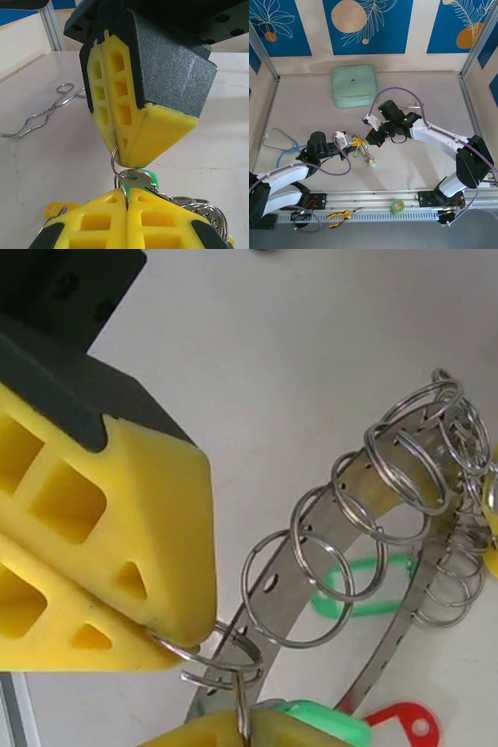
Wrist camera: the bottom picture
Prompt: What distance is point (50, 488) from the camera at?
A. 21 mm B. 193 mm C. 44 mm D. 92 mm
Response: D

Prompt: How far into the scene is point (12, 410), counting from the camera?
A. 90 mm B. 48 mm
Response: A

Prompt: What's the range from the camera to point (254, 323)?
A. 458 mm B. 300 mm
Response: B

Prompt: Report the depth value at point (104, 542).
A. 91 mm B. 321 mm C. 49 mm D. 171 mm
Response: A

